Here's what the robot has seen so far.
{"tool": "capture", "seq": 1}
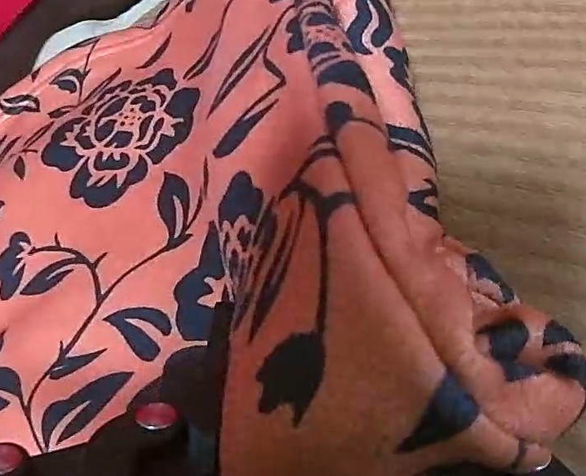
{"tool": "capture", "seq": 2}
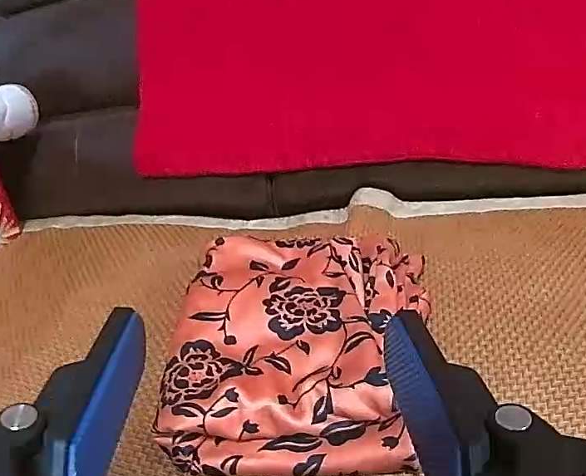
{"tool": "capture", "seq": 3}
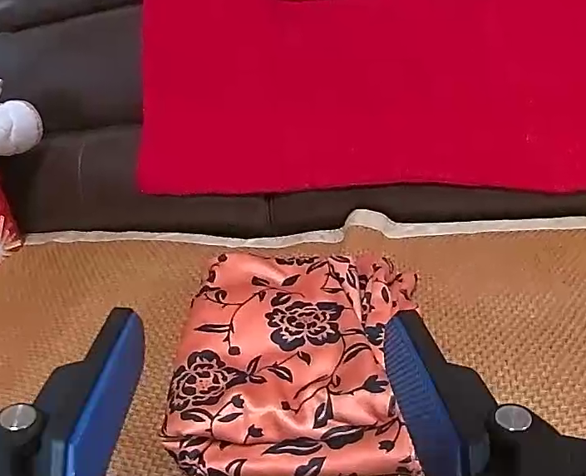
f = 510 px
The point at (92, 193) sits 33.6 in from the camera.
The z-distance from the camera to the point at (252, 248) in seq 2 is 21.8 in.
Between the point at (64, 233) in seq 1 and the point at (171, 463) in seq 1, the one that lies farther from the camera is the point at (64, 233) in seq 1.
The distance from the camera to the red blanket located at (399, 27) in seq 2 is 27.7 in.
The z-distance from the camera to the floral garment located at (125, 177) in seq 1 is 6.6 in.
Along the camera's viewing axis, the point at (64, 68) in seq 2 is 33.0 in out.
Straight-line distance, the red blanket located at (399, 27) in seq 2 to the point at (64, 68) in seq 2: 23.6 in.
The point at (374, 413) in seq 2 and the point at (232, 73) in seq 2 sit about 22.4 in from each other.
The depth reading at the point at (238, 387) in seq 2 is 15.8 in.
